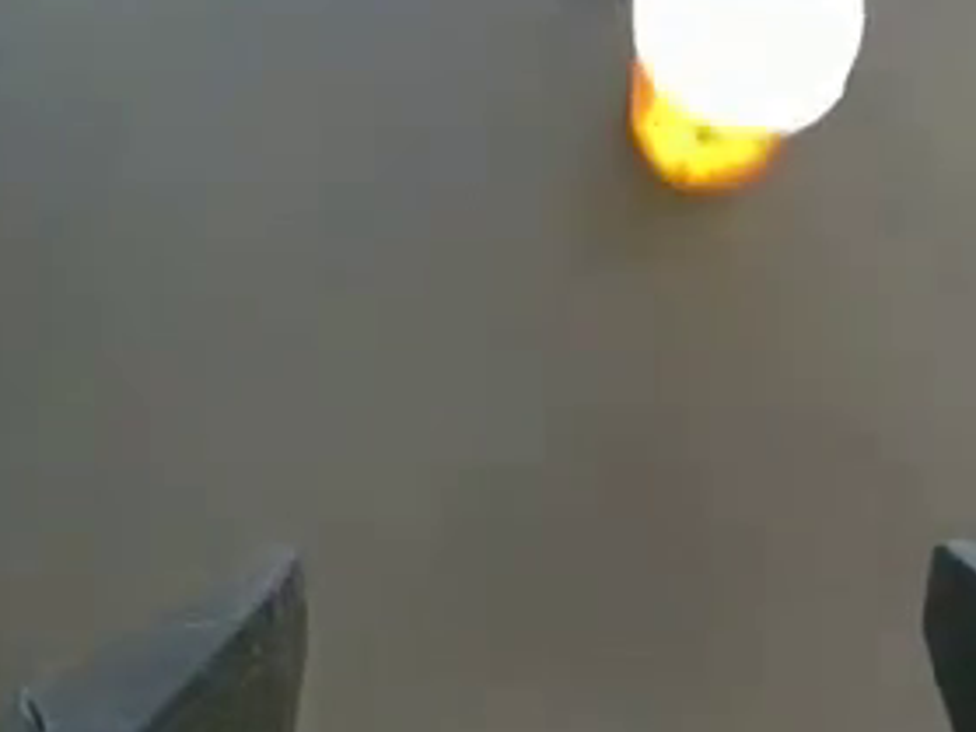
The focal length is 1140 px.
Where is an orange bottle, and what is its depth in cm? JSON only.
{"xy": [746, 22], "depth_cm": 22.2}
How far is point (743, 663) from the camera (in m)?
0.279
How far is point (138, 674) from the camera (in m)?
0.077
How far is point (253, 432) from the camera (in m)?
0.285
